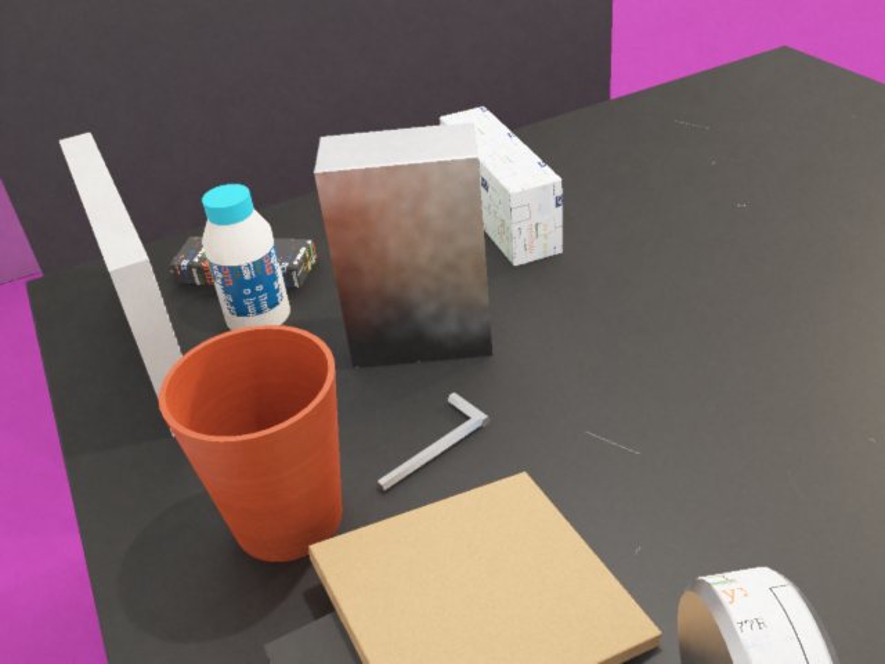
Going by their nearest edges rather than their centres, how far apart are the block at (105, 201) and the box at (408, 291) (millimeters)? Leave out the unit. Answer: 97
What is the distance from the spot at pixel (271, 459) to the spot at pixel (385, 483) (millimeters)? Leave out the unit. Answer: 99
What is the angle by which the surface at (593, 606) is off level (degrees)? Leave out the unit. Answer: 8
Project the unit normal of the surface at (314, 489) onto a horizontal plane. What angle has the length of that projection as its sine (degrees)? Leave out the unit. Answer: 83
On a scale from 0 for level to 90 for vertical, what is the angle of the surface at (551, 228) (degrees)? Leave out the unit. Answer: 90
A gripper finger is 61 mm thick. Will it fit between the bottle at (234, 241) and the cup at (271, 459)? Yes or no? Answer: Yes
